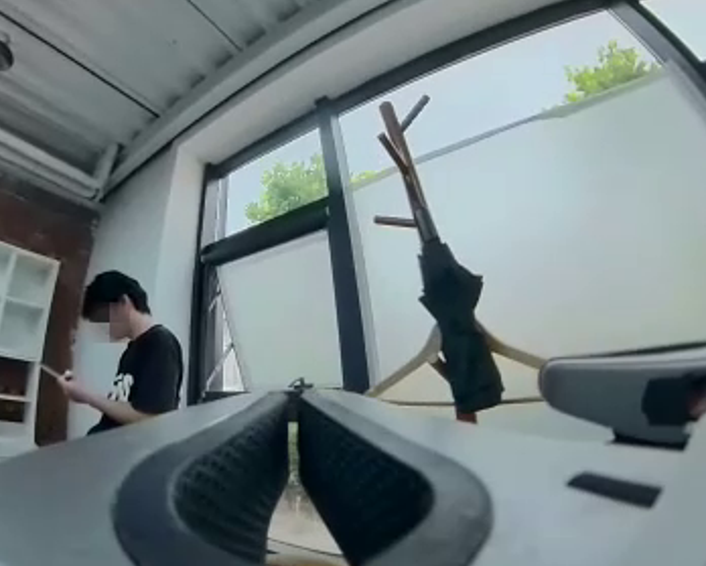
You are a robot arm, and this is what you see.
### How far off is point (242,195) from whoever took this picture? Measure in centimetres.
178.4 centimeters

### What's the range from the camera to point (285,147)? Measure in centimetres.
169.6 centimeters

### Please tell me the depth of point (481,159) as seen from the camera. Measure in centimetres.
117.5 centimeters

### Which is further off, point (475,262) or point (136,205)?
Point (136,205)

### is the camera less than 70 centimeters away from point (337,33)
No

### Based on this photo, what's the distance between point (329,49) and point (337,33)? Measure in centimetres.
10.1 centimeters

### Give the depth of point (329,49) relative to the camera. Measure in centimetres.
119.5 centimeters

